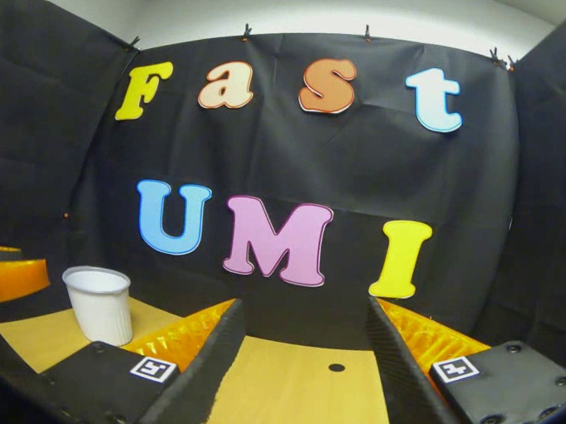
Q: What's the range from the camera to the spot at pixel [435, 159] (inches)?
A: Around 23.9 inches.
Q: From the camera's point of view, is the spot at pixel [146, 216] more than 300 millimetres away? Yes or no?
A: yes
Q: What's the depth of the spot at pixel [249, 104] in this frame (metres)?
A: That's 0.690 metres.
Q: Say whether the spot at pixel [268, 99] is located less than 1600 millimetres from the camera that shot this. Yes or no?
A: yes
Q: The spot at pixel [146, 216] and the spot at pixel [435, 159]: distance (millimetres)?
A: roughly 873 millimetres
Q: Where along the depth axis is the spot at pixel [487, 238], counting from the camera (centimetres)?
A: Looks like 59.0 centimetres.
